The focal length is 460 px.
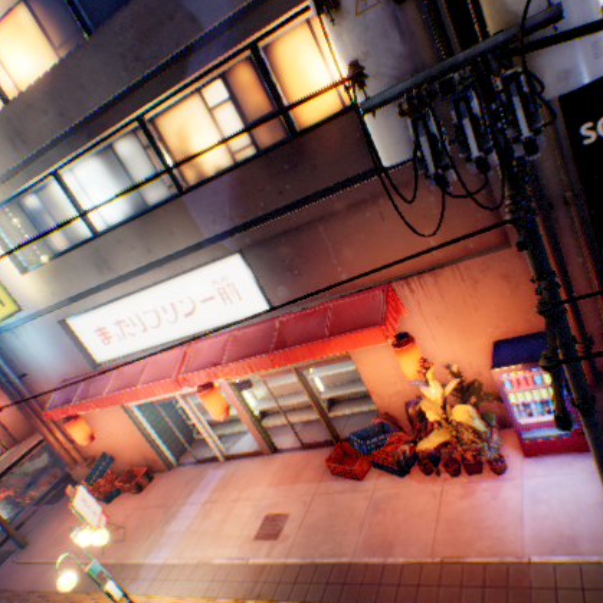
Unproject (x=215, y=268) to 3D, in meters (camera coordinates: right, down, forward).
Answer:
(-1.80, -0.72, 10.26)

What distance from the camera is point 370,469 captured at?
9.96m

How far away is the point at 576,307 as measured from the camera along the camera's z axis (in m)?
6.99

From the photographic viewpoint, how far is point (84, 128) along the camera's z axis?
9.55 metres

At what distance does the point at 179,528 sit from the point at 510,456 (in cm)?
803

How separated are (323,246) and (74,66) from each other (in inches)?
219

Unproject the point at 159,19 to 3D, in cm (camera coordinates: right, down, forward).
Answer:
(-228, -462, 788)

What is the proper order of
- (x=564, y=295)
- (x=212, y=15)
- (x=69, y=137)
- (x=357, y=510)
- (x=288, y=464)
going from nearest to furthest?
(x=564, y=295)
(x=212, y=15)
(x=357, y=510)
(x=69, y=137)
(x=288, y=464)

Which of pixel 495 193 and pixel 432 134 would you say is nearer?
pixel 432 134

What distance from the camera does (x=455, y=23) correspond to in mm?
4147

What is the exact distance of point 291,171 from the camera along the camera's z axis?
8.22 metres

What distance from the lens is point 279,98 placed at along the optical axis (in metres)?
7.87

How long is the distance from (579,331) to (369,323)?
11.5ft

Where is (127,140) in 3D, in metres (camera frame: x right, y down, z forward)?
(-3.71, -3.51, 10.56)

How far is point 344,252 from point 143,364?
616 cm

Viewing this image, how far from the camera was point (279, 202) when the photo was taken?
860 cm

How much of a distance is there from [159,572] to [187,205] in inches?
314

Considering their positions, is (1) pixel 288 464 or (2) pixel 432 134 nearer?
(2) pixel 432 134

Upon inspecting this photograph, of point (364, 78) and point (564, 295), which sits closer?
point (364, 78)

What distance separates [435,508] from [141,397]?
23.4 ft

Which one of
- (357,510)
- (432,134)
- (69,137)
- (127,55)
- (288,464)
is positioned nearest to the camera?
(432,134)

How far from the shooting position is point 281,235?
926 cm

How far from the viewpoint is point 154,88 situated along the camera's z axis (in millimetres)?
8516
